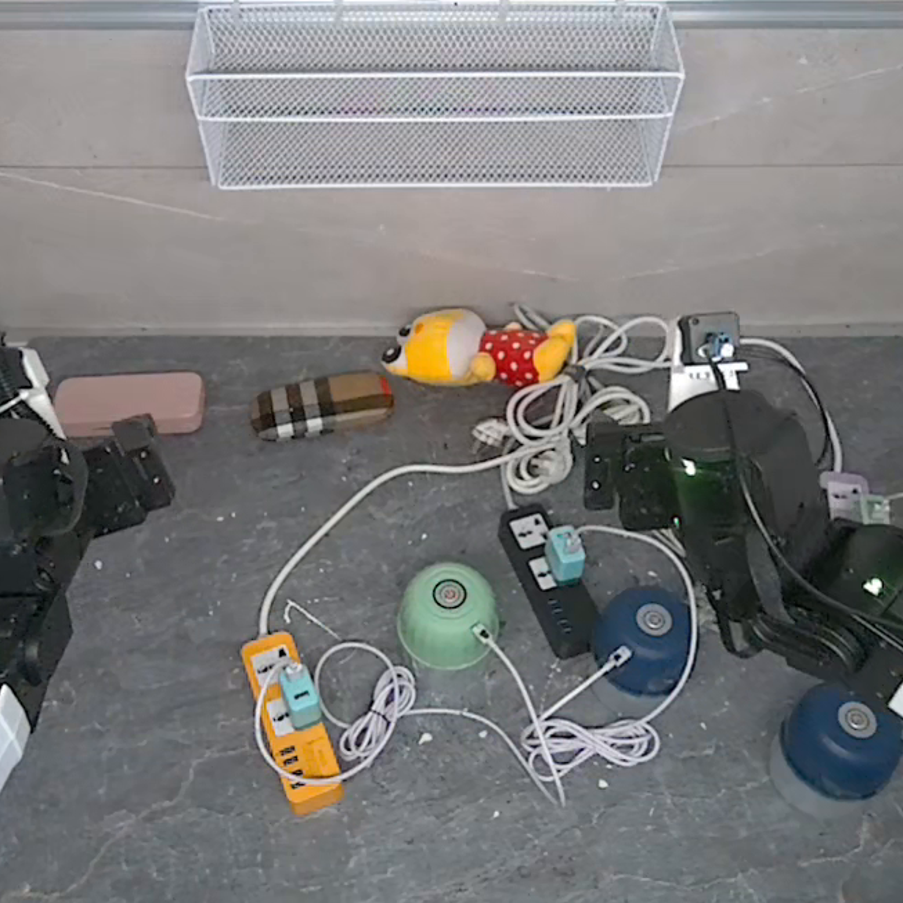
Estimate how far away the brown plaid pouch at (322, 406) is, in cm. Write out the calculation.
Endpoints: (251, 421), (392, 392)
Real size ~ 16.1 cm
Size in pixels = sqrt((392 - 251)**2 + (421 - 392)**2) = 144 px
Focal length ~ 1010 px
Distance from the camera = focal length * real size / size in pixels = 1010 * 16.1 / 144 = 112.9 cm
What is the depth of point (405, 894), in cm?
83.1
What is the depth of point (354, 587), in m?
1.016
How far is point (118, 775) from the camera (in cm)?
89.5
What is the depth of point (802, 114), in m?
1.029
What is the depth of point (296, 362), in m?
1.200
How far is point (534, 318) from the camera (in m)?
1.197
